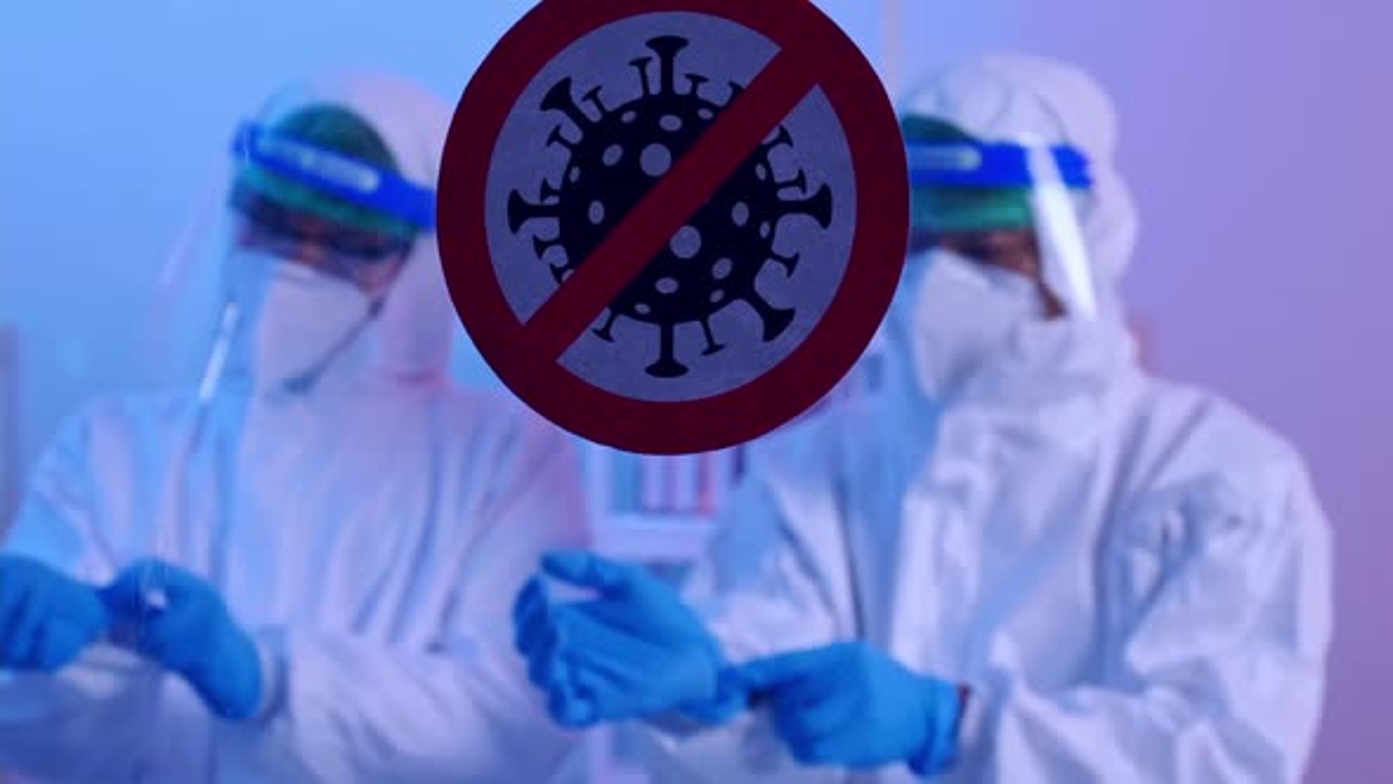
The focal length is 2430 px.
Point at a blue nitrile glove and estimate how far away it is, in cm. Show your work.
Position in the image: (619, 648)
Edge pixels: (518, 600), (744, 702)
Size in pixels = sqrt((744 - 518)**2 + (702 - 600)**2) = 248 px
True size ~ 22.9 cm
Depth = focal length * true size / size in pixels = 2430 * 22.9 / 248 = 224.4 cm
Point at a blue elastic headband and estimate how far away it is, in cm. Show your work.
Position in the image: (336, 175)
Edge pixels: (234, 138), (433, 211)
Size in pixels = sqrt((433 - 234)**2 + (211 - 138)**2) = 212 px
True size ~ 18.4 cm
Depth = focal length * true size / size in pixels = 2430 * 18.4 / 212 = 210.9 cm
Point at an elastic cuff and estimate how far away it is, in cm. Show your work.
Position in the image: (270, 674)
Edge pixels: (270, 629), (270, 719)
Size in pixels = 719 - 629 = 90 px
True size ~ 8.0 cm
Depth = focal length * true size / size in pixels = 2430 * 8.0 / 90 = 216.0 cm
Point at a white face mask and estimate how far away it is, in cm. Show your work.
Position in the image: (289, 319)
Edge pixels: (227, 294), (348, 343)
Size in pixels = sqrt((348 - 227)**2 + (343 - 294)**2) = 131 px
True size ~ 12.1 cm
Depth = focal length * true size / size in pixels = 2430 * 12.1 / 131 = 224.5 cm
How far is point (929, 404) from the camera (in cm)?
276.4
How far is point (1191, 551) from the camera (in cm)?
263.5
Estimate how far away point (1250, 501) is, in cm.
269.6
